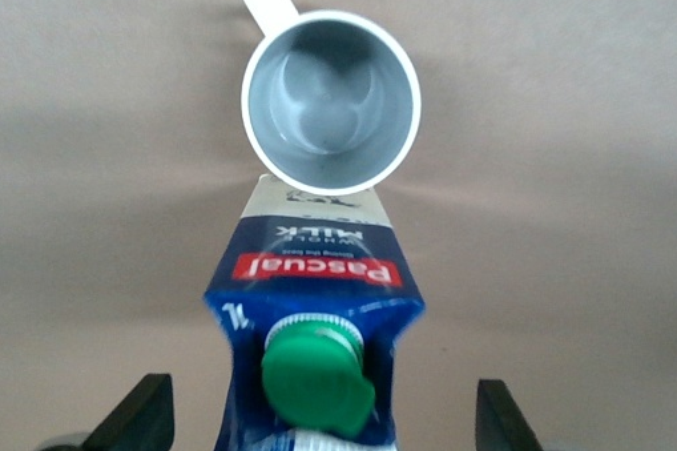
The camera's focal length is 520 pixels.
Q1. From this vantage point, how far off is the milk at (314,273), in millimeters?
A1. about 177 mm

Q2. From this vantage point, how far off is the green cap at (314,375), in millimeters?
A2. about 155 mm

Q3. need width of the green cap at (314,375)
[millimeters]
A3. about 35 mm

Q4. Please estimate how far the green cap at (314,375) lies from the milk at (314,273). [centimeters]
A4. about 3.6 cm

